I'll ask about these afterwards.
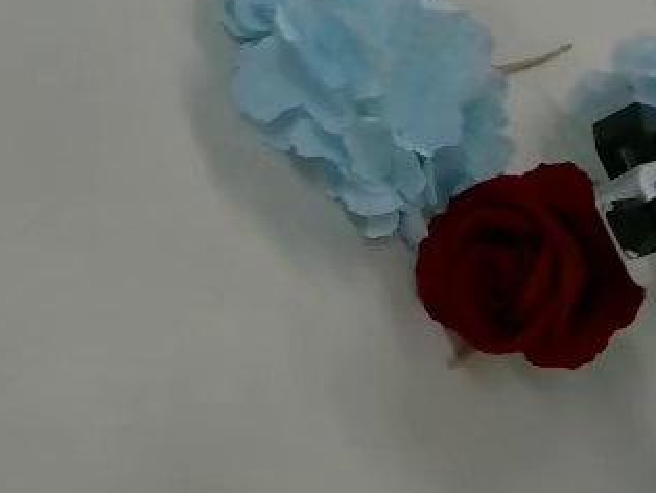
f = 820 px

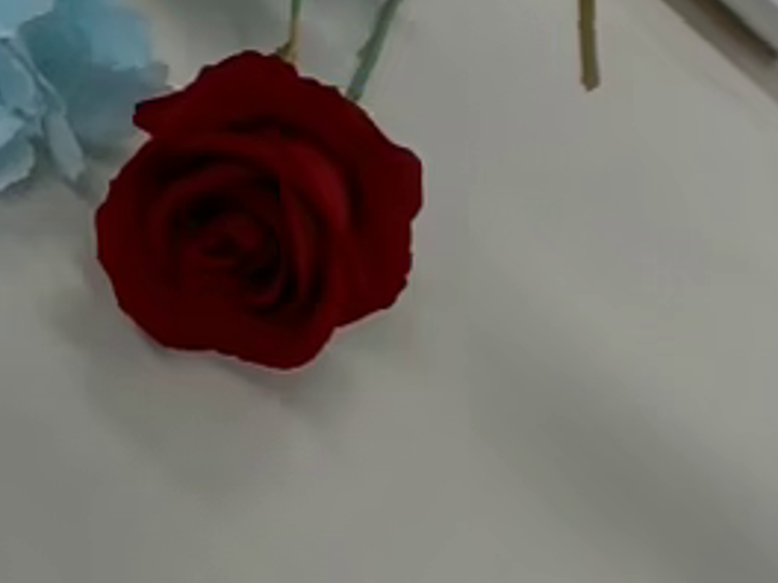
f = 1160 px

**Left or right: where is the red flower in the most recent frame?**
left

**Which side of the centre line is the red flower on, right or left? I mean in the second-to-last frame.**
right

